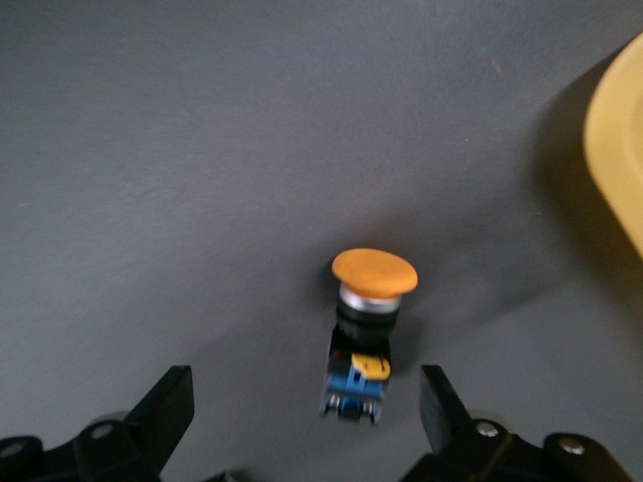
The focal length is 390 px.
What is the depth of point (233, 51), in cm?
17.0
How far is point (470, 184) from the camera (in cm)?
18.0
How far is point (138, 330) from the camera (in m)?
0.218
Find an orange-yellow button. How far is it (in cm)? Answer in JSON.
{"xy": [374, 273], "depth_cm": 16.9}
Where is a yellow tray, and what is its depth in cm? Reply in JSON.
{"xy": [615, 115], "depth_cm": 13.5}
